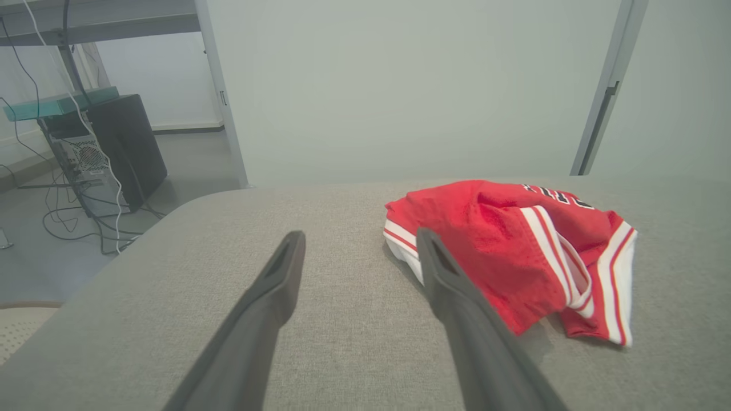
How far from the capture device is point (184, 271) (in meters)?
0.30

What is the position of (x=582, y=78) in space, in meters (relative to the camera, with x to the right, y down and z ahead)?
(0.540, -0.300, 0.673)

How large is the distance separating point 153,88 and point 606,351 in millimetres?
2971

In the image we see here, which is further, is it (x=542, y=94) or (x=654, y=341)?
(x=542, y=94)

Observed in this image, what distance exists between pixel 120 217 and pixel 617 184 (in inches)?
64.65

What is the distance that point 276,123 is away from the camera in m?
0.73

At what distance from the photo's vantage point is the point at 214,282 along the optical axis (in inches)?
11.20

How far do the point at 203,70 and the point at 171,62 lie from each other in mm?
241

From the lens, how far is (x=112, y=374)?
8.08 inches

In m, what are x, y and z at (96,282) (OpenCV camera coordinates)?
(-0.298, 0.093, 0.302)

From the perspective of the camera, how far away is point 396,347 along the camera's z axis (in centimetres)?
21.4

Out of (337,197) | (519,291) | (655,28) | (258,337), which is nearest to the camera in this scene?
(258,337)

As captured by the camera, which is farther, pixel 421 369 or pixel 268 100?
pixel 268 100

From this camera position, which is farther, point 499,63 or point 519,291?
point 499,63

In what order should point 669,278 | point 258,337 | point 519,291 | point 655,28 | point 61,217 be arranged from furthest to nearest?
1. point 61,217
2. point 655,28
3. point 669,278
4. point 519,291
5. point 258,337

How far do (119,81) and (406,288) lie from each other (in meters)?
2.94

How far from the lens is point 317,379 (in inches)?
7.76

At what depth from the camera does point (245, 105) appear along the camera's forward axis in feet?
2.33

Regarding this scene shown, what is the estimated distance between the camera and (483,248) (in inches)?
8.11

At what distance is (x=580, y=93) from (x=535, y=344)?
73.9cm

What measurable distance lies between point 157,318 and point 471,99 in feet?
2.40

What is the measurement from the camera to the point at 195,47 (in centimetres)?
209.7

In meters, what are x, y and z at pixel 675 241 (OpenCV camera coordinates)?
(0.361, 0.048, 0.306)
